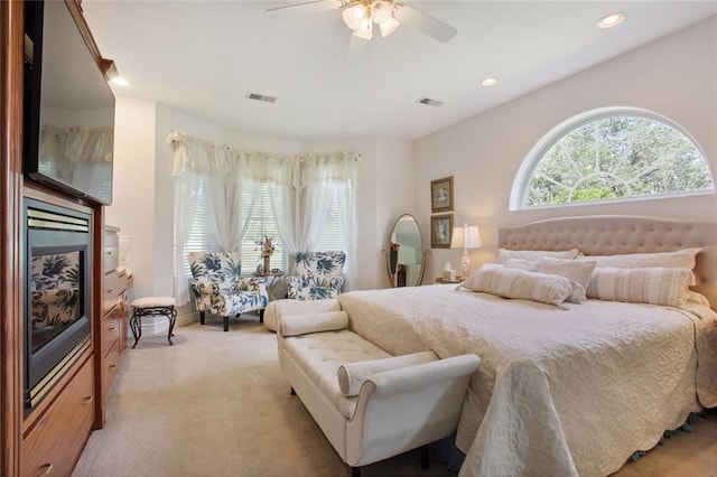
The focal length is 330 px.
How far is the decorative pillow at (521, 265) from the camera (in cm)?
301.0
